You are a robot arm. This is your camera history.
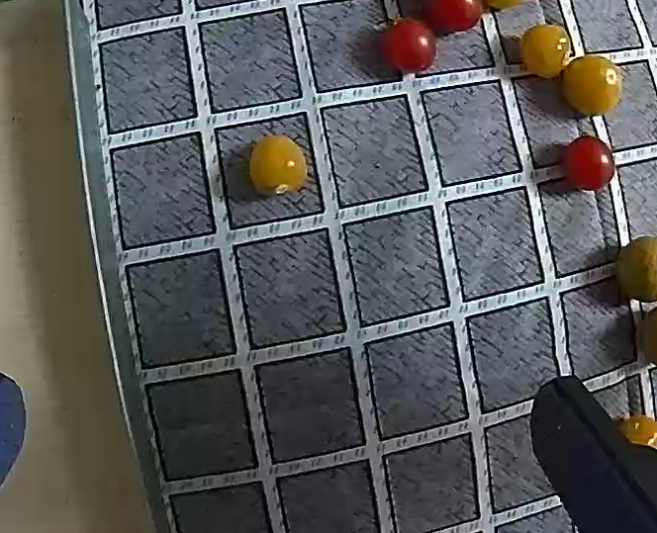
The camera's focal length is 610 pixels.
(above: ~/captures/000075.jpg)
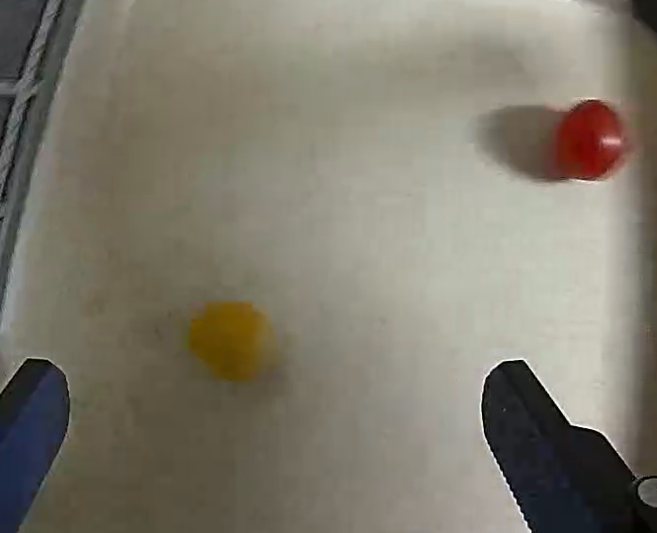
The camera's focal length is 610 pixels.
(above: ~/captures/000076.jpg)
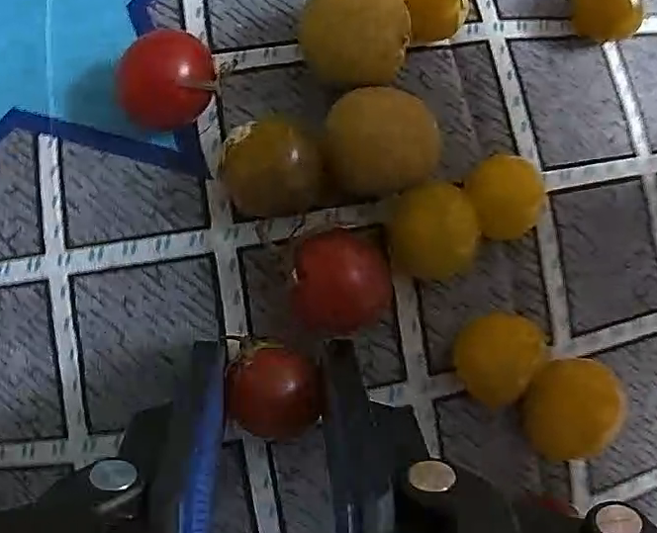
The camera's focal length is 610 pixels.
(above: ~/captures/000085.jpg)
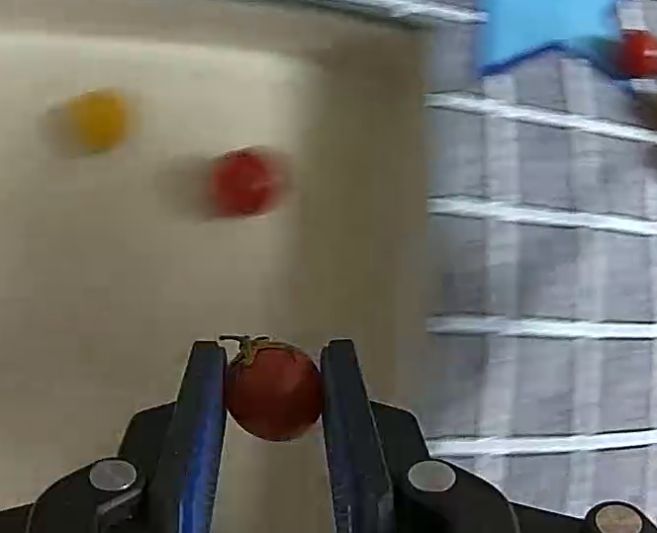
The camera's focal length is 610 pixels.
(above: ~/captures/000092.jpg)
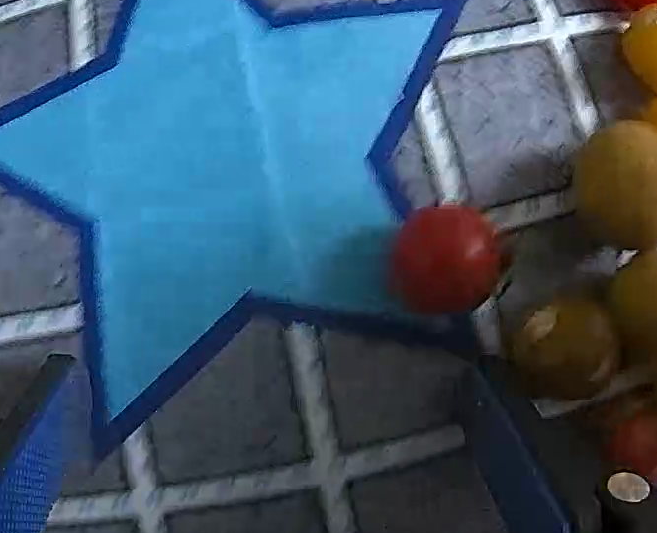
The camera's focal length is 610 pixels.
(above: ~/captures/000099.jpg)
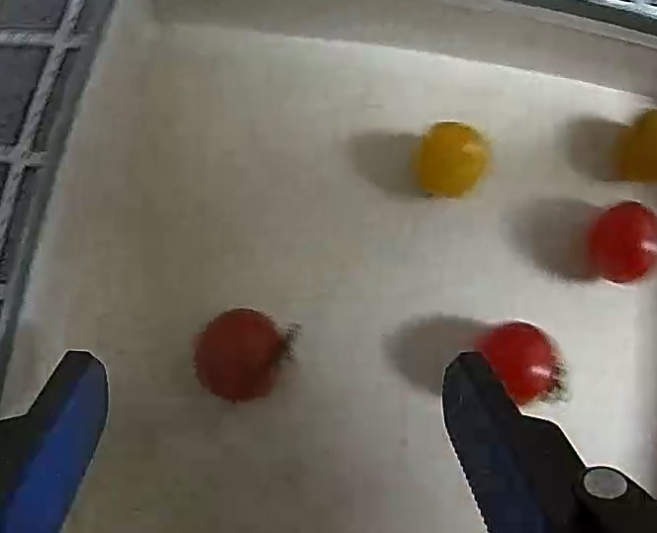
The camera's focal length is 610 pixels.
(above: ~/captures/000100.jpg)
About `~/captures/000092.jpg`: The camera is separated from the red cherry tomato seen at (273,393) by 11.4 cm.
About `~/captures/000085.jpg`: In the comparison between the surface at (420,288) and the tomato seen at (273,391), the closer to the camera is the tomato seen at (273,391).
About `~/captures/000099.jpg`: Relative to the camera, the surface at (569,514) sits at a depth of 7.3 cm.
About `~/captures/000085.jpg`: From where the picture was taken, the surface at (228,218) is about 13.6 cm away.
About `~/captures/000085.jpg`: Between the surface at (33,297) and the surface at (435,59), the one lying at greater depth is the surface at (435,59).
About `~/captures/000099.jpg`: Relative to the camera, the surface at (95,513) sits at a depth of 11.8 cm.
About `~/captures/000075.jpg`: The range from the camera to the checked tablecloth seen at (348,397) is 21.3 cm.
